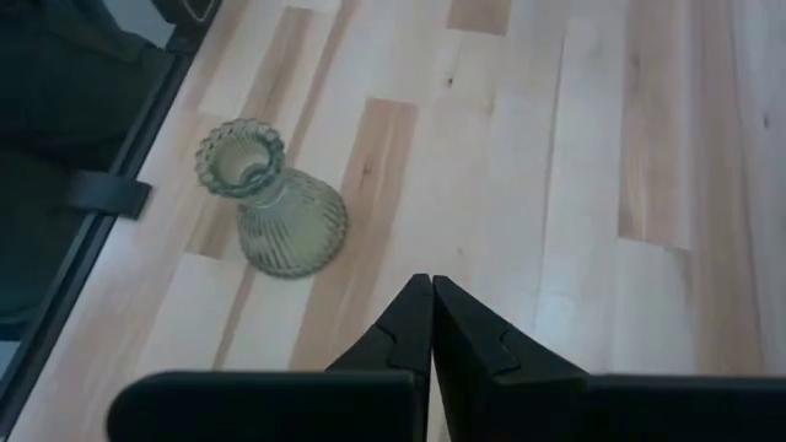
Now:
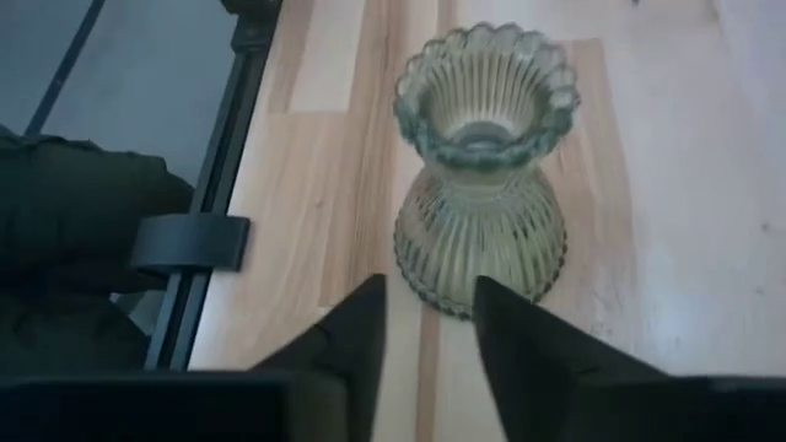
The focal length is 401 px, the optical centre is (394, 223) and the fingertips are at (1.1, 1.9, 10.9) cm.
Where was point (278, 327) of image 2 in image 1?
[155, 259]
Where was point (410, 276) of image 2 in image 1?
[241, 243]
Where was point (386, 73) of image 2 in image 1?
[271, 96]
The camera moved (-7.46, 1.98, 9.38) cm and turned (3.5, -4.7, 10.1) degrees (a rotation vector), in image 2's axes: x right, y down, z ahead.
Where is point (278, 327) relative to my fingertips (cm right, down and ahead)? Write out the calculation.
In image 1: (155, 259)
Lens distortion: small
With the camera's turn undone = (155, 259) rotated by (-3.5, 4.7, -10.1) degrees = (207, 319)
Shift in x = 207 - 278 = -71 px
Pixels from centre = 207 - 394 = -187 px
Depth = (focal length * move right - pixels from centre * move ahead) / shift = (401 * (-7.46) - (-187) * 9.38) / (-71) = (-2991.46 - (-1754.06)) / (-71) = -1237.4 / (-71) = 17.4 cm
Right of the camera = (x - centre x) * depth / focal length = (278 - 394) * 17.4 / 401 = -5.0 cm
Down from the camera = (y - centre y) * depth / focal length = (327 - 223) * 17.4 / 401 = 4.5 cm
Offset = (right, down, depth) - fingertips = (-5.0, 4.5, 17.4) - (1.1, 1.9, 10.9) = (-6.1, 2.6, 6.5) cm
Between the fingers? no
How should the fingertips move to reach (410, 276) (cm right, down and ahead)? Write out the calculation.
In image 1: (241, 243)
Lens distortion: small
With the camera's turn undone = (241, 243) rotated by (-3.5, 4.7, -10.1) degrees = (284, 290)
Shift in x = 284 - 410 = -126 px
Pixels from centre = 284 - 394 = -110 px
Depth = (focal length * move right - pixels from centre * move ahead) / shift = (401 * (-7.46) - (-110) * 9.38) / (-126) = (-2991.46 - (-1031.8)) / (-126) = -1959.66 / (-126) = 15.6 cm
Right of the camera = (x - centre x) * depth / focal length = (410 - 394) * 15.6 / 401 = 0.6 cm
Down from the camera = (y - centre y) * depth / focal length = (276 - 223) * 15.6 / 401 = 2.1 cm
Offset = (right, down, depth) - fingertips = (0.6, 2.1, 15.6) - (1.1, 1.9, 10.9) = (-0.5, 0.2, 4.7) cm
Between the fingers? no
